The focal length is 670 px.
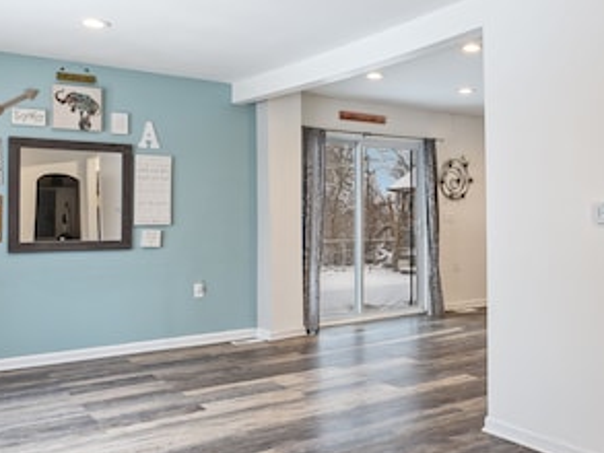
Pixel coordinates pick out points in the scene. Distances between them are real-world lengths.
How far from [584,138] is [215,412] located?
256cm

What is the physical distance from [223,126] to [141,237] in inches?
48.3

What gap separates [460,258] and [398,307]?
1037mm

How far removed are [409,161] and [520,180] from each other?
4.66m

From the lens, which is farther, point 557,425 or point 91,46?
point 91,46

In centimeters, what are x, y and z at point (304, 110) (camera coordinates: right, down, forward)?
(5, -117, 685)

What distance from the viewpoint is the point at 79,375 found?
5104 mm

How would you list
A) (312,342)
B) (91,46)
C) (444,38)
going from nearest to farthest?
(444,38) → (91,46) → (312,342)

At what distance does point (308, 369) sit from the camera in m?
5.06

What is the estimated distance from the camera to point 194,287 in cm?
613

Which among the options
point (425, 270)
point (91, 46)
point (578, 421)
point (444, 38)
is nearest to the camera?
point (578, 421)

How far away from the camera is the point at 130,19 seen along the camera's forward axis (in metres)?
4.33

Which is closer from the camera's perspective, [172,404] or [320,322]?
[172,404]

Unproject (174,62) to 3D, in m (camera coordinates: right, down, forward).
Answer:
(-0.96, -1.28, 5.51)

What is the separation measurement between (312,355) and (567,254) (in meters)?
3.02

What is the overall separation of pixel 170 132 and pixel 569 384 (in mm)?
4123

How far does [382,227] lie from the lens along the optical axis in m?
7.60

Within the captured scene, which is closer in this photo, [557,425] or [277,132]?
[557,425]

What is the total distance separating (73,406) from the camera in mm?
4311

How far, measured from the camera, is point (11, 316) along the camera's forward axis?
17.7 ft

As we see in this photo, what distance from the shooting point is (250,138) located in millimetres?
6404

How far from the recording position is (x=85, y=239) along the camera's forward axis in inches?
224

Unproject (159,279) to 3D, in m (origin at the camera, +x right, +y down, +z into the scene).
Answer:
(-1.16, 0.44, 5.97)
